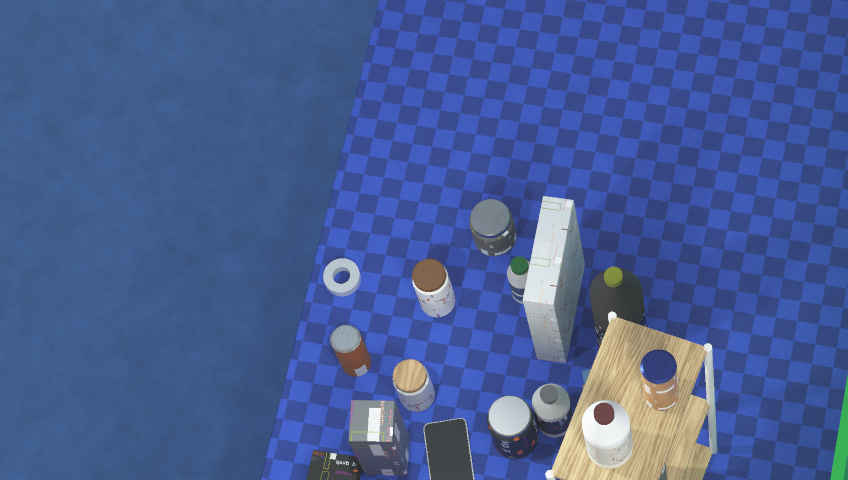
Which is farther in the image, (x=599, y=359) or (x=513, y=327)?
(x=513, y=327)

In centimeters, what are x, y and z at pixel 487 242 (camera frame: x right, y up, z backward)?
(11.1, -0.4, -433.6)

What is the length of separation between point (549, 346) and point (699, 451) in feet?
1.020

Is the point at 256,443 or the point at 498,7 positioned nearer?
the point at 498,7

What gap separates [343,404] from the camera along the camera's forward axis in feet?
14.210

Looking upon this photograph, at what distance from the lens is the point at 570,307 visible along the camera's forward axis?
13.971ft

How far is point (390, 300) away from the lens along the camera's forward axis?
14.415ft

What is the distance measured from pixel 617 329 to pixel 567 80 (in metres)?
0.863

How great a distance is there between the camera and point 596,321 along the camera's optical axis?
163.72 inches

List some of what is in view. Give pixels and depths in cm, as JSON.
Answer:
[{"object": "can", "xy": [350, 350], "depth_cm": 422.6}]

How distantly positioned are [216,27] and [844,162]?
1.741 meters

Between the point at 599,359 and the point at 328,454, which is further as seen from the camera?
the point at 328,454

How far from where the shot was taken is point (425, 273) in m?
4.256

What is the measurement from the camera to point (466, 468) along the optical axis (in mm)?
4251

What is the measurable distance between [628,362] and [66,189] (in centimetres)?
207.9

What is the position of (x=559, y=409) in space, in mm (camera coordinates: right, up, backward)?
(228, -285, -4162)

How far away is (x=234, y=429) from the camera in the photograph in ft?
17.123

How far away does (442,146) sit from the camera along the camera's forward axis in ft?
14.744
